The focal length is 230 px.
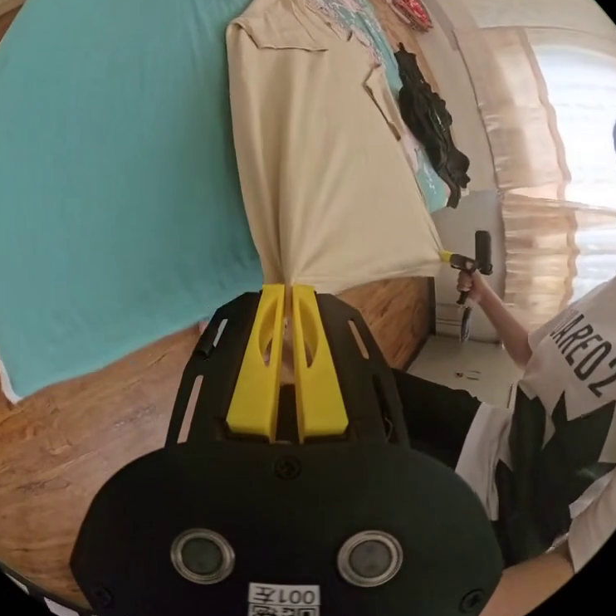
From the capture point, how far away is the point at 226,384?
7.3 centimetres

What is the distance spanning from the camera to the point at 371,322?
1.88 m

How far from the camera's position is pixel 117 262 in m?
0.19

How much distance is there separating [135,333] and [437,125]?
1265 mm

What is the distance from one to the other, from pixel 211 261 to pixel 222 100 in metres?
0.23

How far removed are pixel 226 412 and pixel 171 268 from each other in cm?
22.2

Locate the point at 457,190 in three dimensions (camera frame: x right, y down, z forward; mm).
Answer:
(903, -669, 1119)

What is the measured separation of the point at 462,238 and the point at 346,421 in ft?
8.57

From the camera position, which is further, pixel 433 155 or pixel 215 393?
pixel 433 155

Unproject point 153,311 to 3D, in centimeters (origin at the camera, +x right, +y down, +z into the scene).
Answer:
(-17.0, 0.7, 22.4)

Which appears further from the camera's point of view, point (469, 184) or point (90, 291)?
point (469, 184)

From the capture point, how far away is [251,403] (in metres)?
0.07

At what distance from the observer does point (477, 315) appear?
2348 mm

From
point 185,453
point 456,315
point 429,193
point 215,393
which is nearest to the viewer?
point 185,453

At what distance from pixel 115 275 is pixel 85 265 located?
0.115 feet

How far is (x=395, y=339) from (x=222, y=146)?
91.08 inches

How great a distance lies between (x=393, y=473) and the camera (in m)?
0.05

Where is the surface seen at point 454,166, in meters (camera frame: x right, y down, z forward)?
(0.873, -0.796, 1.057)

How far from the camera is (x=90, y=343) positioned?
0.18 meters

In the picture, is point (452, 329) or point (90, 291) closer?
point (90, 291)

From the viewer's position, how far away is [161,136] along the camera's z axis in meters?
0.19

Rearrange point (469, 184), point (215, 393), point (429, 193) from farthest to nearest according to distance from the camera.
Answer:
point (469, 184), point (429, 193), point (215, 393)

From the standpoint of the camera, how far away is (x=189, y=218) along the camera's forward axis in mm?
236
